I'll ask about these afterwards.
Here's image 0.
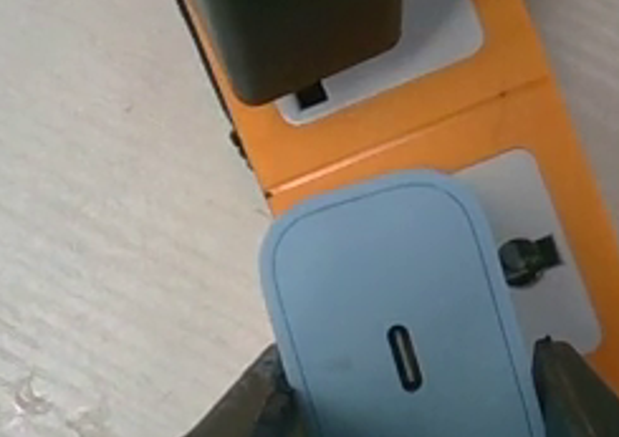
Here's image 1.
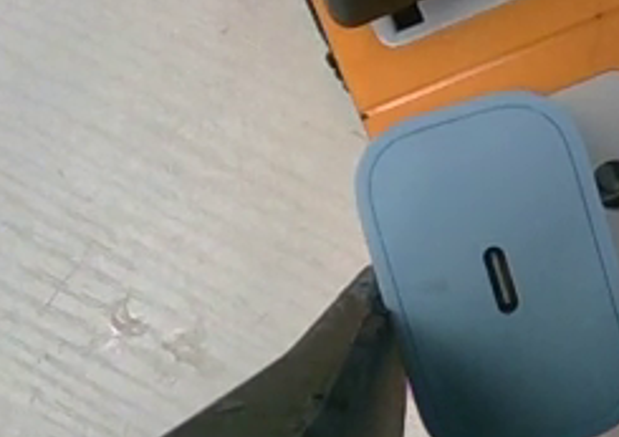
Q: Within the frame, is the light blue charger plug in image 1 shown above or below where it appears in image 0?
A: Above.
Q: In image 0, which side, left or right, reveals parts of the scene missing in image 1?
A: Right.
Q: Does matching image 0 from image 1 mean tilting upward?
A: Yes.
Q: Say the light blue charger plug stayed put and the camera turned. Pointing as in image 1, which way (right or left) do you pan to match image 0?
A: Right.
